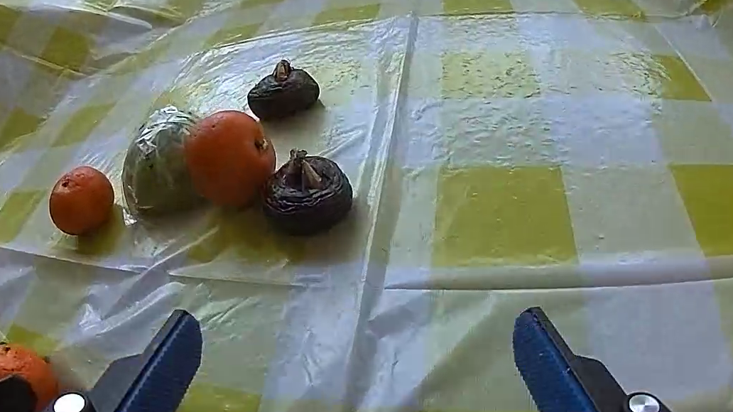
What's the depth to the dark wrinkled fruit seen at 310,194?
176 millimeters from the camera.
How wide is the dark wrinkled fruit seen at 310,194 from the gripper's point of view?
Probably around 34 millimeters.
